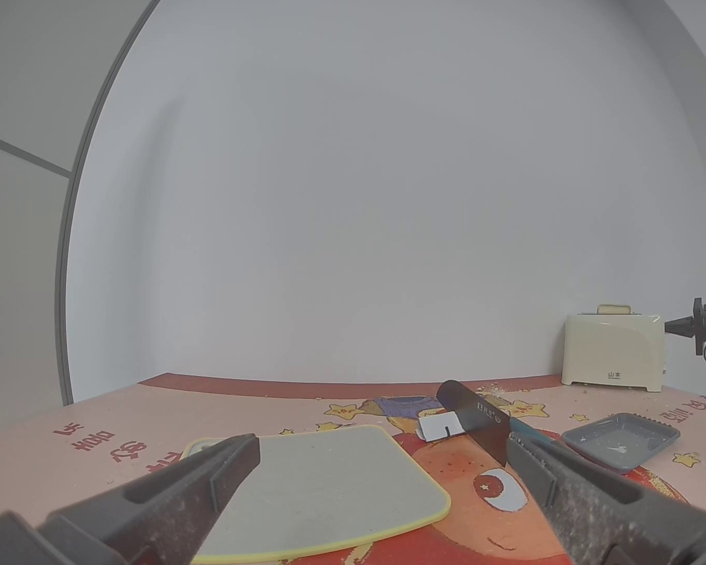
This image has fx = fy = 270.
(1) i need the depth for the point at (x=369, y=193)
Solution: It's about 623 millimeters away.
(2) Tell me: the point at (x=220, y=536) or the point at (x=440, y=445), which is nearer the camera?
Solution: The point at (x=220, y=536) is in front.
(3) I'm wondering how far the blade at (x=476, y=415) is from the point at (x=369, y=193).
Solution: That's roughly 515 millimeters.
